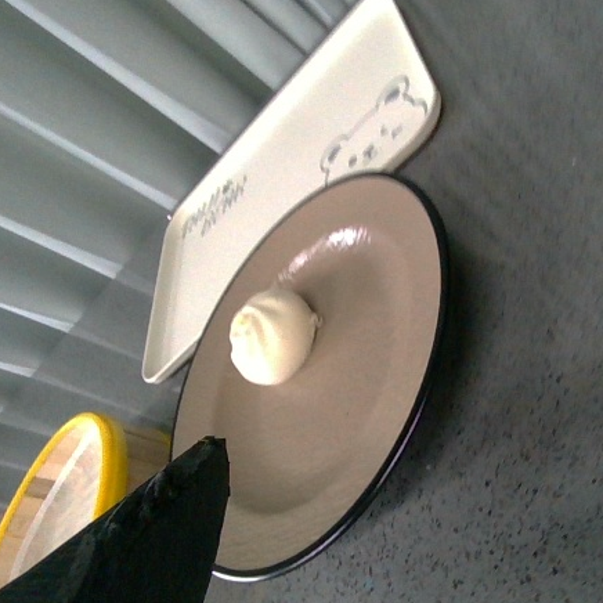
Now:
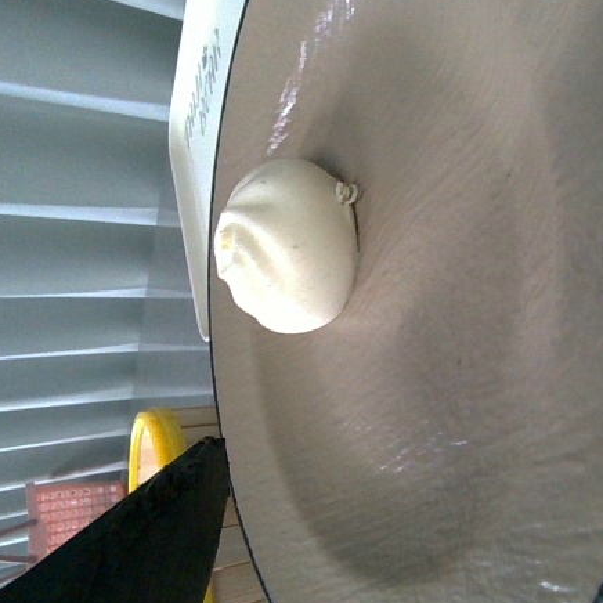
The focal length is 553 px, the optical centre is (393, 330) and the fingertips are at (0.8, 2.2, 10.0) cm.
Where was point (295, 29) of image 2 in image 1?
[318, 232]
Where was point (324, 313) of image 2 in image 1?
[281, 377]
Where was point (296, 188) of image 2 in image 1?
[292, 309]
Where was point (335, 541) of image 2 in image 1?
[244, 499]
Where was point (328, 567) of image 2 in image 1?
[236, 511]
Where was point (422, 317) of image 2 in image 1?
[335, 390]
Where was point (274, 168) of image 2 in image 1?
[283, 293]
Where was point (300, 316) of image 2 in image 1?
[268, 374]
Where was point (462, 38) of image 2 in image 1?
[395, 280]
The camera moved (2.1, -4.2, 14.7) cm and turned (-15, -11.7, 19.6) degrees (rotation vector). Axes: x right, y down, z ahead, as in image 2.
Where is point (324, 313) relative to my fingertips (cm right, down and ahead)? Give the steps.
In image 1: (281, 377)
Lens distortion: small
With the camera's turn undone = (281, 377) rotated by (15, 11.7, -19.6) degrees = (391, 249)
Shift in x = 391 - 324 = 67 px
Pixels from centre = 391 - 393 = -2 px
Depth = (focal length · move right - pixels from centre · move ahead) / shift = (553 · 2.1 - (-2) · 14.7) / 67 = (1161.3 - (-29.4)) / 67 = 1190.7 / 67 = 17.8 cm
Right of the camera = (x - centre x) · depth / focal length = (324 - 393) · 17.8 / 553 = -2.2 cm
Down from the camera = (y - centre y) · depth / focal length = (313 - 330) · 17.8 / 553 = -0.5 cm
From the fingertips = (right, down, depth) - fingertips = (-2.2, -0.5, 17.8) - (0.8, 2.2, 10.0) = (-3.0, -2.7, 7.8) cm
Between the fingers? no
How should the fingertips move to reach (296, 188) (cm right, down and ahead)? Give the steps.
In image 1: (292, 309)
Lens distortion: small
With the camera's turn undone = (292, 309) rotated by (15, 11.7, -19.6) degrees = (376, 180)
Shift in x = 376 - 296 = 80 px
Pixels from centre = 376 - 393 = -17 px
Depth = (focal length · move right - pixels from centre · move ahead) / shift = (553 · 2.1 - (-17) · 14.7) / 80 = (1161.3 - (-249.9)) / 80 = 1411.2 / 80 = 17.6 cm
Right of the camera = (x - centre x) · depth / focal length = (296 - 393) · 17.6 / 553 = -3.1 cm
Down from the camera = (y - centre y) · depth / focal length = (188 - 330) · 17.6 / 553 = -4.5 cm
From the fingertips = (right, down, depth) - fingertips = (-3.1, -4.5, 17.6) - (0.8, 2.2, 10.0) = (-3.9, -6.7, 7.6) cm
Between the fingers? no
